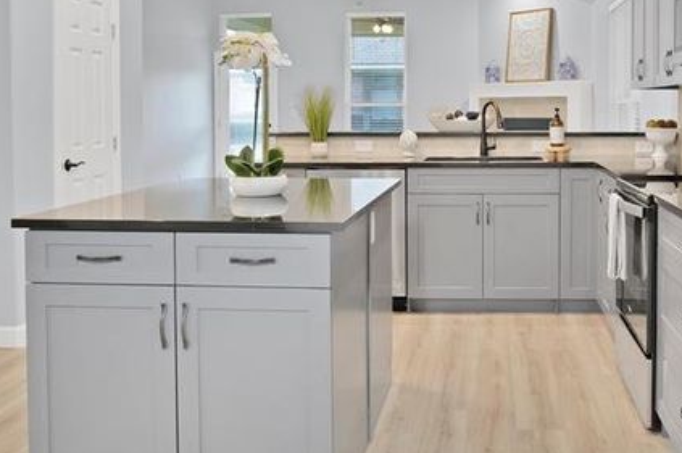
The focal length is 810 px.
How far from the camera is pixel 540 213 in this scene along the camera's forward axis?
15.4 ft

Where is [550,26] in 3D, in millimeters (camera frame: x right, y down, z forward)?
(2456, -2344, 9111)

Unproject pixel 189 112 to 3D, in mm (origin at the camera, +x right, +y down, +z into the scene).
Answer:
(-1812, -1417, 10144)

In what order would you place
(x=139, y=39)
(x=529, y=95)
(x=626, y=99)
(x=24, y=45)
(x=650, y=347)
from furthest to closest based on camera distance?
(x=529, y=95) > (x=626, y=99) > (x=139, y=39) > (x=24, y=45) > (x=650, y=347)

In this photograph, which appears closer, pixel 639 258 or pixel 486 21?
pixel 639 258

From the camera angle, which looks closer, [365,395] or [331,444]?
[331,444]

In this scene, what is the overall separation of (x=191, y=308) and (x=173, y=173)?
7.68 metres

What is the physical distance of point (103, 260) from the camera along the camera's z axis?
2459mm

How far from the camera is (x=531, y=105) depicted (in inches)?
359

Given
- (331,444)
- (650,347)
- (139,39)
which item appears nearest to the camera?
(331,444)

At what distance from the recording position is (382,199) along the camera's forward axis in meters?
3.17

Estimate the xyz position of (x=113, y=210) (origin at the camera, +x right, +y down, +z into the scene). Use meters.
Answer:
(-0.69, -0.06, 2.64)

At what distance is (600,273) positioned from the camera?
4.49m

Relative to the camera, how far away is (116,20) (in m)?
5.11

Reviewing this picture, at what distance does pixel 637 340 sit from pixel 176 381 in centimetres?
171

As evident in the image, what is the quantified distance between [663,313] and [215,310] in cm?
152

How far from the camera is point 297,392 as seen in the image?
238cm

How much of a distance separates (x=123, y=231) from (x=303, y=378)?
659 millimetres

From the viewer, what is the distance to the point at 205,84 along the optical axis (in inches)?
414

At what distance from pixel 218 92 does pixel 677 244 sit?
8807mm

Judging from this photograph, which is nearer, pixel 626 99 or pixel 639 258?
pixel 639 258

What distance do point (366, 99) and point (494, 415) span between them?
7379mm

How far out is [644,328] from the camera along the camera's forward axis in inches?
116
